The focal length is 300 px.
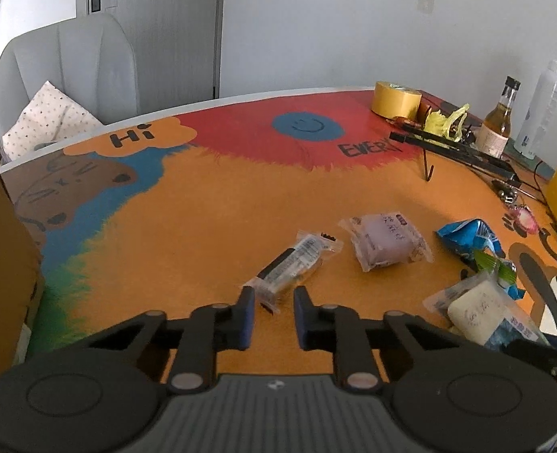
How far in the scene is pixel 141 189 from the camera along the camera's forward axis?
0.241 metres

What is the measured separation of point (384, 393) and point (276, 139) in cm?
30.5

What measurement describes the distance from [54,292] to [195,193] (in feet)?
0.459

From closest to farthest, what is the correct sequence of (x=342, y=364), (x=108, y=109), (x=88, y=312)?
(x=342, y=364)
(x=88, y=312)
(x=108, y=109)

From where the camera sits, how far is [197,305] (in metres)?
0.168

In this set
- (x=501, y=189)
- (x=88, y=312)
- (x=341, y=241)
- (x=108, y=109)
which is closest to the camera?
(x=88, y=312)

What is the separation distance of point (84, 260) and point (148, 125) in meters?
0.219

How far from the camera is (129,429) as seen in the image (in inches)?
1.63

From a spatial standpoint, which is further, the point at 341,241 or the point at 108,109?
the point at 108,109

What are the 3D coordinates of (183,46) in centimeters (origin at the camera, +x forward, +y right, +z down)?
(150.1, -56.6, -107.5)

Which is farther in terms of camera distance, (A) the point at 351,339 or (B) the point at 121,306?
(B) the point at 121,306

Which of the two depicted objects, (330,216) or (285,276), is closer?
(285,276)

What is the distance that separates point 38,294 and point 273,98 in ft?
1.362

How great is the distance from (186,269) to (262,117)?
0.849ft

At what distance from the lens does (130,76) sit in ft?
2.263

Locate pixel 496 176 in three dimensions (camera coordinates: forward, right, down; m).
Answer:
(0.343, 0.312, -0.069)

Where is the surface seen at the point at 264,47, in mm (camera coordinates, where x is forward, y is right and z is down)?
(1287, -68, -875)

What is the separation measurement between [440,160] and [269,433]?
1.292 feet

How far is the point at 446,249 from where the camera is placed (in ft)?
0.737

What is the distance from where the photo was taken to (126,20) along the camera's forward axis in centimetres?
119.3

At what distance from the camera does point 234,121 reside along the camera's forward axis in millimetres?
359

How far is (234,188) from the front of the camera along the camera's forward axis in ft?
0.835

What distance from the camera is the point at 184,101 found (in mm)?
1751
